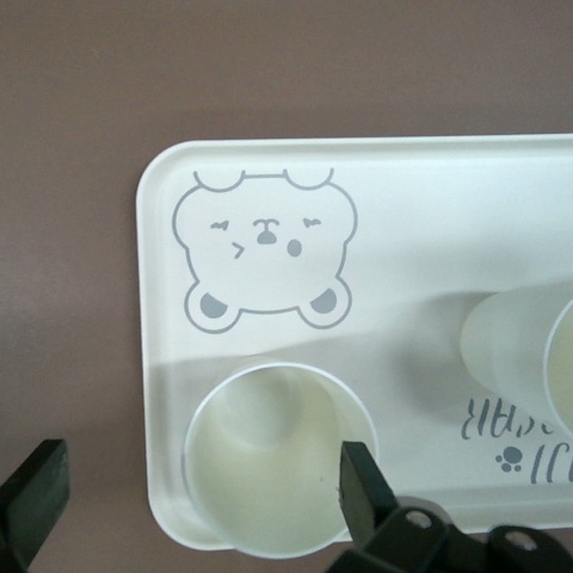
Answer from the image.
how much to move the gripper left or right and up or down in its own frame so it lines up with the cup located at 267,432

The in-plane displacement from the gripper axis to the cup located at 267,432 amounts to 3.0 centimeters to the right and 2.4 centimeters down.

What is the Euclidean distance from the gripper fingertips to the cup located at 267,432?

roughly 9.9 centimeters

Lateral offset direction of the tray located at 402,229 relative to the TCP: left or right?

Right.

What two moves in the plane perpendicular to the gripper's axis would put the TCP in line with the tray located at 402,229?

Go 10.6 centimeters to the right and 8.8 centimeters up.

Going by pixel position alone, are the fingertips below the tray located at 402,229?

Yes.

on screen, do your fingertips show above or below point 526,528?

The fingertips appear above point 526,528 in the shot.

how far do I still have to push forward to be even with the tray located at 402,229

10.5 centimeters along the approach axis.

